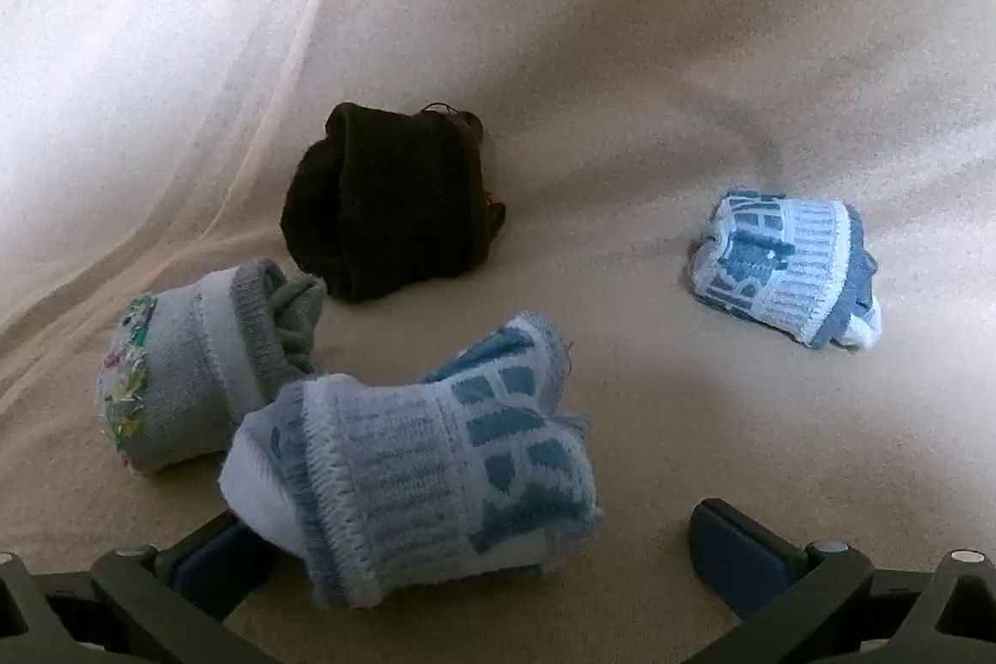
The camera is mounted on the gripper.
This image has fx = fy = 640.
Q: Moving at the same steady speed straight from the camera, which could the gripper reach last, the black sock @ column 388, row 210 or the blue-and-white sock @ column 415, row 465?
A: the black sock
Q: Is the sign of range_to(the blue-and-white sock @ column 415, row 465) minus range_to(the black sock @ column 388, row 210) negative or positive?
A: negative
